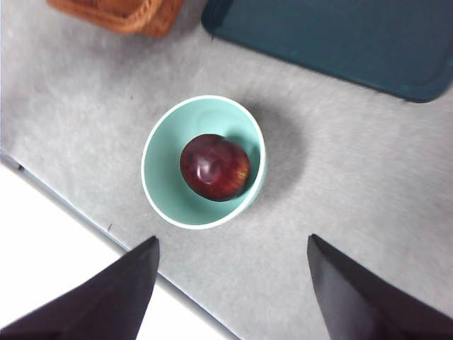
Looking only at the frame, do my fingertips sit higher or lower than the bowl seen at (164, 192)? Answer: Lower.
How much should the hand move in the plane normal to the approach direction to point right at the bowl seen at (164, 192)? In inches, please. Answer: Left 2.6 inches / down 2.3 inches.
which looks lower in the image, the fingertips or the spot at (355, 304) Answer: The spot at (355, 304).
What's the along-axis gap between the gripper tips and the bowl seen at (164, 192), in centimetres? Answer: Approx. 17.2 centimetres.
